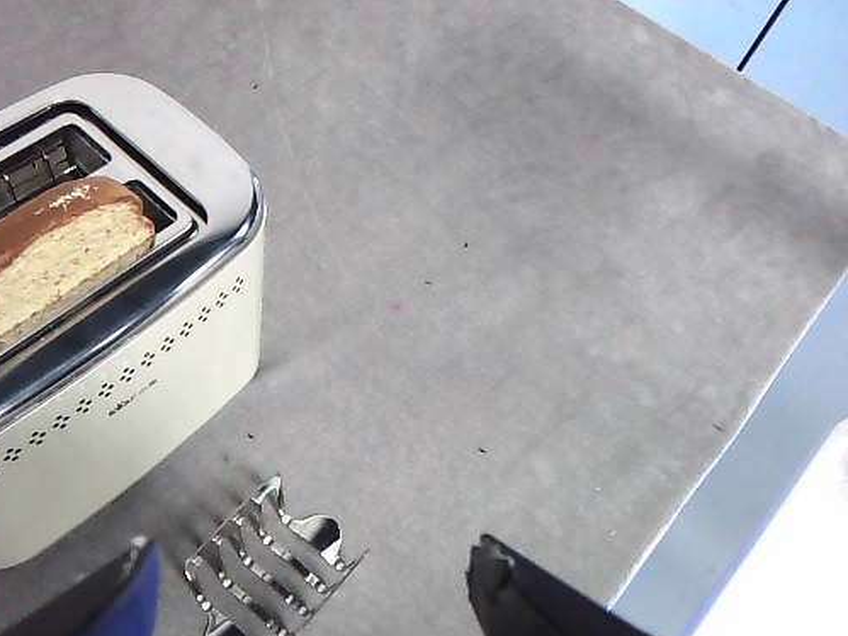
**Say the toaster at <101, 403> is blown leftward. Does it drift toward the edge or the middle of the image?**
the edge

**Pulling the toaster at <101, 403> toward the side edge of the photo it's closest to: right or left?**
left

